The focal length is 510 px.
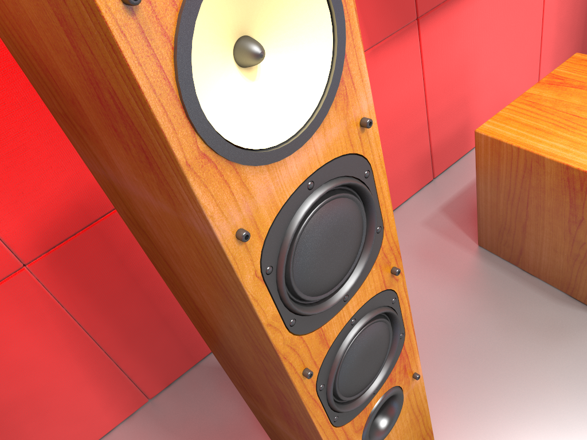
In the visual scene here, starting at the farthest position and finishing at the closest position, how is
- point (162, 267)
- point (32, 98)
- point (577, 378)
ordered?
point (577, 378)
point (32, 98)
point (162, 267)

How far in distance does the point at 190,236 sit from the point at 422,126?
1079mm

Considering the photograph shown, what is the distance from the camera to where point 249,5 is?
1.19 feet

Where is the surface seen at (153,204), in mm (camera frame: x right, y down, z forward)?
(-125, -14, 455)

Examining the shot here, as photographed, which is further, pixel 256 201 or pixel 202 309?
pixel 202 309

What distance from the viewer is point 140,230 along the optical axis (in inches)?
22.0

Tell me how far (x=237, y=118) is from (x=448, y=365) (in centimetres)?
90

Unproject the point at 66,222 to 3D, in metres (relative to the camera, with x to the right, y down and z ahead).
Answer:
(-0.41, 0.00, 0.91)

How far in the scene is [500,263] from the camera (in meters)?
1.25

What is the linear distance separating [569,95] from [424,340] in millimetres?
614

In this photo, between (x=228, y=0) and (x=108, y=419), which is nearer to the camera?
(x=228, y=0)

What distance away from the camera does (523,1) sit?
4.64ft

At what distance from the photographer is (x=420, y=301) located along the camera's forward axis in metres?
1.23

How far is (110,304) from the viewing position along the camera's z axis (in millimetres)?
1042

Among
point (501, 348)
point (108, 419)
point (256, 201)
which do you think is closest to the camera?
point (256, 201)

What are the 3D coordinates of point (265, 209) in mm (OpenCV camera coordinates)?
(-23, -8, 420)

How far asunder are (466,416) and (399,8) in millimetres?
890

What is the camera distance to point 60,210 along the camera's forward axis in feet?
2.94

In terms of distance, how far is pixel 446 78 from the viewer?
1.36m

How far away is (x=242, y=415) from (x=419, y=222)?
697 millimetres

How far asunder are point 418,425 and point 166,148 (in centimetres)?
73

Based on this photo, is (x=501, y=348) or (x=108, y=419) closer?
(x=501, y=348)

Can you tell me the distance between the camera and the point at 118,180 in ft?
1.59
